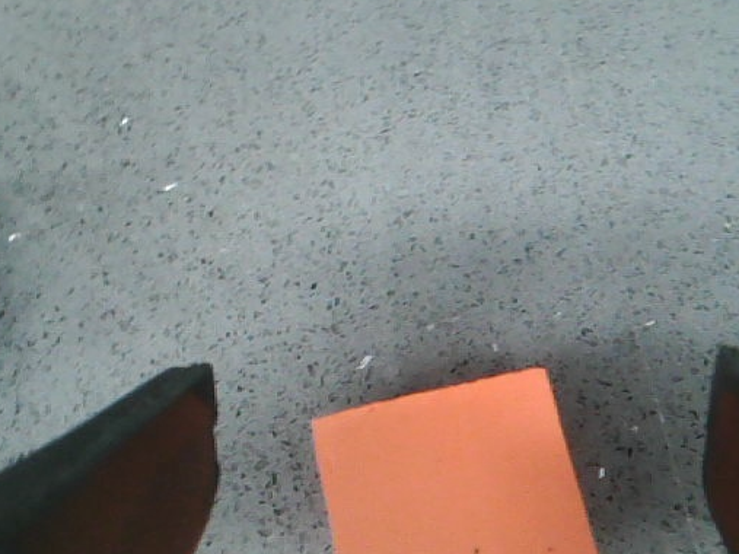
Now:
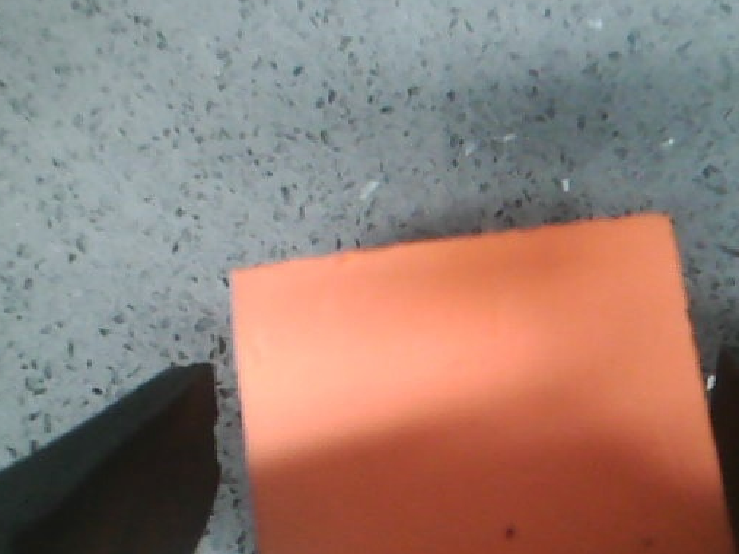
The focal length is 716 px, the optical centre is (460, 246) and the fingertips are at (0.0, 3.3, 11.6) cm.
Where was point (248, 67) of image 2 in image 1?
[280, 287]
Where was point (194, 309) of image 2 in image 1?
[254, 455]
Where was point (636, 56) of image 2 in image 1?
[531, 260]
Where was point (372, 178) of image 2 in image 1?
[367, 354]
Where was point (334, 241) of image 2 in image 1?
[345, 398]
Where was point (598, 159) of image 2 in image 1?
[514, 329]
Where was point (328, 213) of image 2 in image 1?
[340, 380]
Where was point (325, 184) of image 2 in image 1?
[337, 360]
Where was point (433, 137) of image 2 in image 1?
[406, 323]
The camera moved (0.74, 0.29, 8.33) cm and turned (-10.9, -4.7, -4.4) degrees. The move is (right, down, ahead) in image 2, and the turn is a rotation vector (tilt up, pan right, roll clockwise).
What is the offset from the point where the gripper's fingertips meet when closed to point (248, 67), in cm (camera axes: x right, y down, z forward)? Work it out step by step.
In image 1: (280, 287)
Lens distortion: small
Without the rotation = (280, 287) rotated by (10.9, 4.7, 4.4) degrees = (343, 139)
Shift in x = 343 - 248 = 95 px
Pixels from centre = 343 - 460 = -117 px
Depth = (focal length * move right - pixels from centre * move ahead) / shift = (716 * 0.74 - (-117) * 8.33) / 95 = (529.84 - (-974.61)) / 95 = 1504.45 / 95 = 15.8 cm
Right of the camera = (x - centre x) * depth / focal length = (248 - 460) * 15.8 / 716 = -4.7 cm
Down from the camera = (y - centre y) * depth / focal length = (67 - 246) * 15.8 / 716 = -4.0 cm
From the fingertips = (right, down, depth) - fingertips = (-4.7, -4.0, 15.8) - (0.0, 3.3, 11.6) = (-4.7, -7.3, 4.2) cm
Would closing now pinch that exact spot? no
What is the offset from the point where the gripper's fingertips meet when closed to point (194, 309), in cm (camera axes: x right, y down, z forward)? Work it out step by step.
In image 1: (254, 455)
Lens distortion: small
Without the rotation = (254, 455) rotated by (10.9, 4.7, 4.4) degrees = (313, 298)
Shift in x = 313 - 194 = 119 px
Pixels from centre = 313 - 460 = -147 px
Depth = (focal length * move right - pixels from centre * move ahead) / shift = (716 * 0.74 - (-147) * 8.33) / 119 = (529.84 - (-1224.51)) / 119 = 1754.35 / 119 = 14.7 cm
Right of the camera = (x - centre x) * depth / focal length = (194 - 460) * 14.7 / 716 = -5.5 cm
Down from the camera = (y - centre y) * depth / focal length = (309 - 246) * 14.7 / 716 = 1.3 cm
From the fingertips = (right, down, depth) - fingertips = (-5.5, 1.3, 14.7) - (0.0, 3.3, 11.6) = (-5.5, -2.0, 3.1) cm
Would closing now pinch that exact spot? no
